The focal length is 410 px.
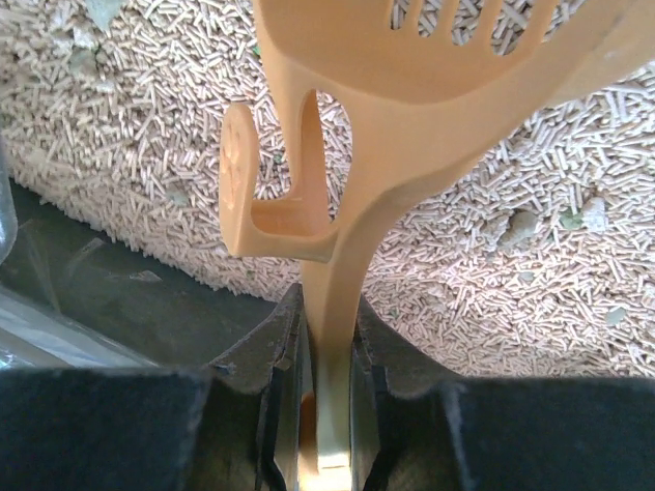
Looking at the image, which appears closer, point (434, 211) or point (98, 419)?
point (98, 419)

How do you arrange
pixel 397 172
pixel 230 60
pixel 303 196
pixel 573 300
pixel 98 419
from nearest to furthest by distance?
pixel 98 419, pixel 397 172, pixel 303 196, pixel 230 60, pixel 573 300

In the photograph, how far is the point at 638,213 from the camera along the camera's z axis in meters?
0.130

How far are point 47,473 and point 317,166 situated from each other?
0.076 meters

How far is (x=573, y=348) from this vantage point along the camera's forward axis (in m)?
0.172

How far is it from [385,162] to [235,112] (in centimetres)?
2.8

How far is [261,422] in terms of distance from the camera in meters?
0.046

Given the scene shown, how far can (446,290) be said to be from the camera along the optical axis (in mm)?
168

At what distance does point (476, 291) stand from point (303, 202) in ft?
0.334

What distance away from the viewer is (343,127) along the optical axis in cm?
13.4

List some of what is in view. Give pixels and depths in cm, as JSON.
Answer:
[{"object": "orange slotted scoop", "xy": [410, 90], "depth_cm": 6.7}]

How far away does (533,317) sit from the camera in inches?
6.59

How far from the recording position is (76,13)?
13.5 centimetres

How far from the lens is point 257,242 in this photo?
0.081 meters

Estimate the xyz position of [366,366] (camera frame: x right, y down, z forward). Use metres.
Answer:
(0.008, 0.024, 0.082)

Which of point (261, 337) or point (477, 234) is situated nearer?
point (261, 337)

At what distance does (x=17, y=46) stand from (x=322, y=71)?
13.9 cm

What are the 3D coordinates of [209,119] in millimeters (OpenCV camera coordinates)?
(-42, -45, 144)
